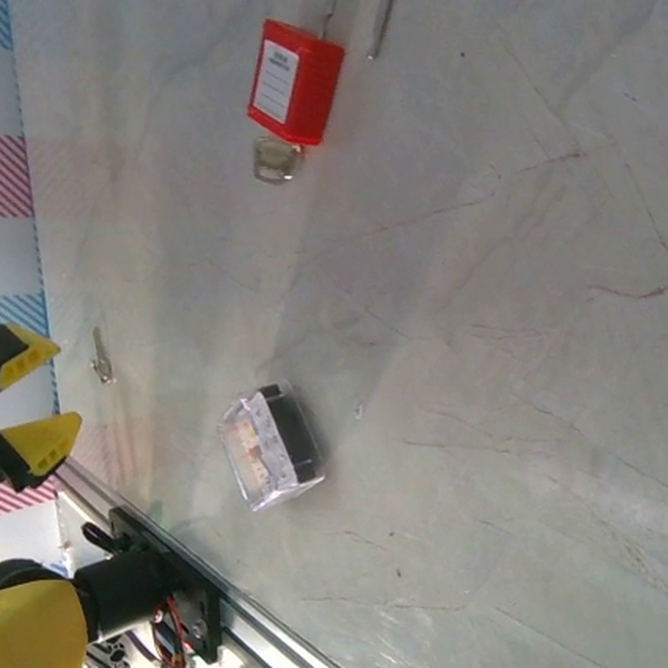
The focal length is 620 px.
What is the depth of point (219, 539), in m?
0.455
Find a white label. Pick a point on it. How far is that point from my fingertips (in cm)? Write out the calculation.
Where the fingertips would meet: pixel (384, 612), depth ~ 9.3 cm
White label: pixel (278, 66), depth ~ 28.1 cm
Ahead = object depth - fingertip depth = 28.1 - 9.3 = 18.8 cm
Right of the fingertips ~ -4.5 cm
Down from the fingertips ~ -17.8 cm
Straight-line distance = sqrt(ahead**2 + right**2 + down**2) = sqrt(18.8**2 + (-4.5)**2 + (-17.8)**2) = 26.3 cm
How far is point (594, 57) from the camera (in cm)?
19.7
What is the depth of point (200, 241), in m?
0.400
